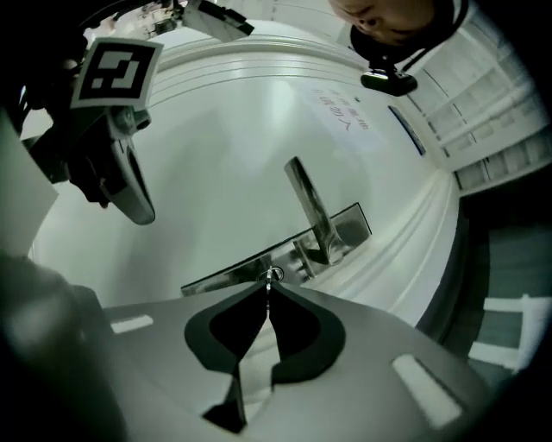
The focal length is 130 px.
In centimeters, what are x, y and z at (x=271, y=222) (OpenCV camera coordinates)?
(-0.5, 0.7, 19.6)

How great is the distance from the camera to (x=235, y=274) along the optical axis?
6.55 inches

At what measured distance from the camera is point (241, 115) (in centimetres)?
22.4

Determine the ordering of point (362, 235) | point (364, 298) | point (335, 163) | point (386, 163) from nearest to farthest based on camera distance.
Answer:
point (364, 298), point (362, 235), point (335, 163), point (386, 163)

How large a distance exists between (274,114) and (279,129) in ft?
0.154

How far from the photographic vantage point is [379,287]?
164 millimetres

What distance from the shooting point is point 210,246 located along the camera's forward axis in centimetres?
17.4

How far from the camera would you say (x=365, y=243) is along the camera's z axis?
0.686 ft

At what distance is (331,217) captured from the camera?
0.707ft

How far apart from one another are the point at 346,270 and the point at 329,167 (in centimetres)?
19.0

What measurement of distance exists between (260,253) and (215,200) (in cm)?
10.5

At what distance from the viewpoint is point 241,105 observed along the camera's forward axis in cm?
22.9

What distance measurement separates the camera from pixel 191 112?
20.6cm

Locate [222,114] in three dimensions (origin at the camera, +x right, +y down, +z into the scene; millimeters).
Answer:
(-107, -214, 217)

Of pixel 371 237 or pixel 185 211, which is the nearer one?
pixel 185 211

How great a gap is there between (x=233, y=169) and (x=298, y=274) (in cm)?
19.1

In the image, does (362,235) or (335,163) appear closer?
(362,235)

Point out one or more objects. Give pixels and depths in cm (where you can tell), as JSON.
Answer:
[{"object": "handle", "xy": [310, 207], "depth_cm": 14.1}, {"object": "thin metal key", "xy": [268, 277]}, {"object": "lock plate", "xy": [234, 268], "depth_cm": 17.1}]
